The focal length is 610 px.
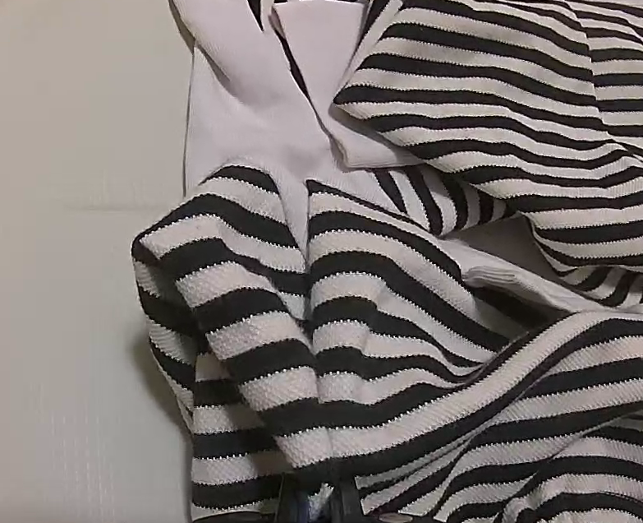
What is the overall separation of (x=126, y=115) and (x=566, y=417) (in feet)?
0.71

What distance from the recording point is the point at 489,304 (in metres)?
0.21

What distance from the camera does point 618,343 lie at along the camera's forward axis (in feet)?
0.67

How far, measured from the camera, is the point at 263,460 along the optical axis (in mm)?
168

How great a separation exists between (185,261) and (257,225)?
0.03 m

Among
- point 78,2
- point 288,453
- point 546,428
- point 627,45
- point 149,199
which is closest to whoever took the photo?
point 288,453

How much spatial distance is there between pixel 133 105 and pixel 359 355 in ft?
0.53

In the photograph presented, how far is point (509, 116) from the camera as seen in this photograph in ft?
0.89

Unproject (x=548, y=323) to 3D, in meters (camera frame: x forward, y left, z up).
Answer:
(0.212, -0.083, -0.021)

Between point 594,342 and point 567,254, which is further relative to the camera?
point 567,254

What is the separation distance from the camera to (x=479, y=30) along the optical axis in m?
0.27

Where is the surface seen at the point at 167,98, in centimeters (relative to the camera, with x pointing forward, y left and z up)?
(26.7, 7.0, 7.6)

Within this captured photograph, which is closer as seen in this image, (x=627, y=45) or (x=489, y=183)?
(x=489, y=183)

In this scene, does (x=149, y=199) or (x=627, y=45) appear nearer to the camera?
(x=149, y=199)

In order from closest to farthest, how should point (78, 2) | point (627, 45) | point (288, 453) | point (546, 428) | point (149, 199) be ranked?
point (288, 453) < point (546, 428) < point (149, 199) < point (78, 2) < point (627, 45)

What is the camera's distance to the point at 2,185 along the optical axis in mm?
230

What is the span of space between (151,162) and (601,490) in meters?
0.23

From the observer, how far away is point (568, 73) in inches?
11.52

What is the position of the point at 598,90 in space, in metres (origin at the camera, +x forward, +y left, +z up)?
(0.306, -0.152, 0.098)

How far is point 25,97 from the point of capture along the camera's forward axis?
0.25 m

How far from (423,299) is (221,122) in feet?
0.42

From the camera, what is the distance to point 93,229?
234 millimetres

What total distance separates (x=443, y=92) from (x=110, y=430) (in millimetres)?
198
